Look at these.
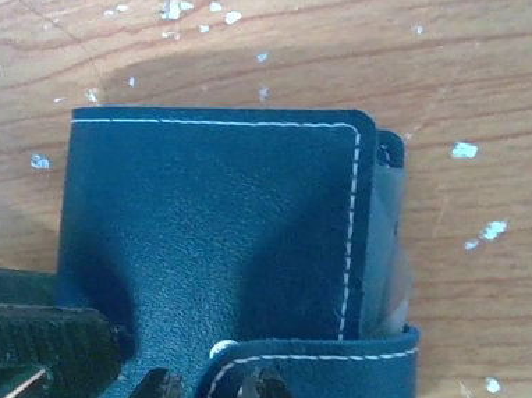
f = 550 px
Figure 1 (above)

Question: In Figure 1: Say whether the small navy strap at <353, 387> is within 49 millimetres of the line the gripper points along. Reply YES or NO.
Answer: YES.

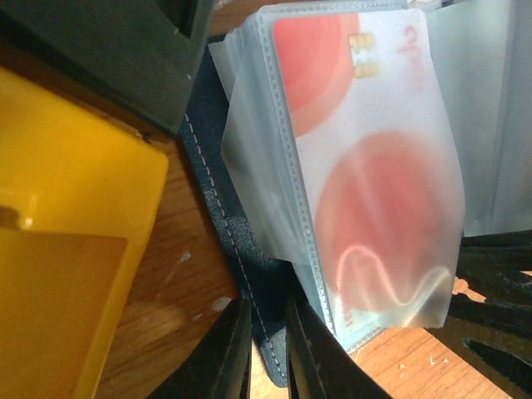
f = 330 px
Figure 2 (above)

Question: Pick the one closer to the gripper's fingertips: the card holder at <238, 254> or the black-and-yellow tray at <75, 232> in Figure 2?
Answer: The card holder.

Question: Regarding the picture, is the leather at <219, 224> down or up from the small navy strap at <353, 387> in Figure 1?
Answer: Up.

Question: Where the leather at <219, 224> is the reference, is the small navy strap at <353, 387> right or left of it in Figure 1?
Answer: Right.

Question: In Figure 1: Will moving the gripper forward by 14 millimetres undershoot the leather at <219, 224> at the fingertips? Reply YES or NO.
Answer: YES.

